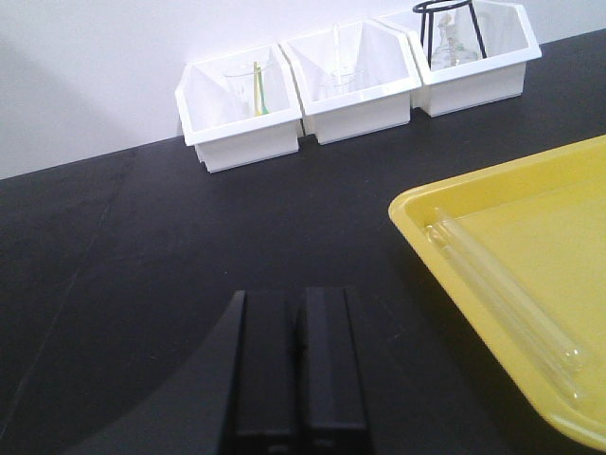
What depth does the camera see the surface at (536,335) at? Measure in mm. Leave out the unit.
302
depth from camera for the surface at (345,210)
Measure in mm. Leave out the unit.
483
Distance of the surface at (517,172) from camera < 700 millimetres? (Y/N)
Y
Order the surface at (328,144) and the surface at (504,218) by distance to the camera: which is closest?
surface at (504,218)
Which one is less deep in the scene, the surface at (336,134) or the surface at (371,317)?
surface at (371,317)
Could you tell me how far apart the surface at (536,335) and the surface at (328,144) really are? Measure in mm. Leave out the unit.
396
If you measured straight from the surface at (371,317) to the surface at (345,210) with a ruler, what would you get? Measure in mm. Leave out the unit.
159
